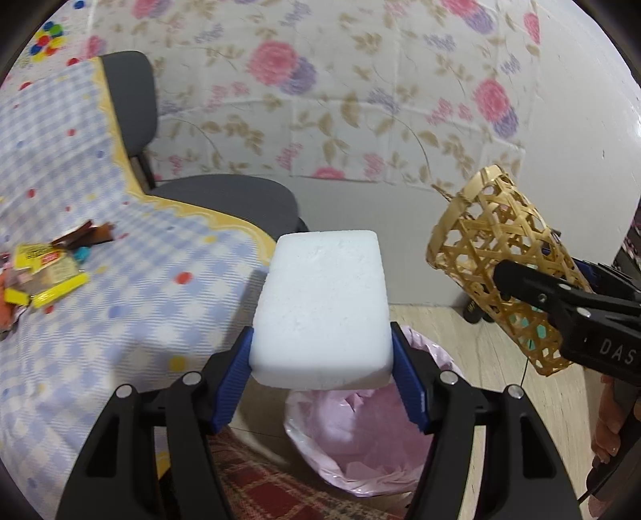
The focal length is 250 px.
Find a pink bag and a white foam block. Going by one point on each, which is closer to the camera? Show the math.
Pink bag: pixel (359, 439), depth: about 35.1 cm
White foam block: pixel (321, 318), depth: about 11.4 cm
Compare the depths: 11.4 < 35.1
Closer: white foam block
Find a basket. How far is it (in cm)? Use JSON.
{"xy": [488, 224], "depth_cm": 12.0}
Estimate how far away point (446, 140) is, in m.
0.452
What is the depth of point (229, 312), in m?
0.198
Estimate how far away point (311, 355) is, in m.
0.100
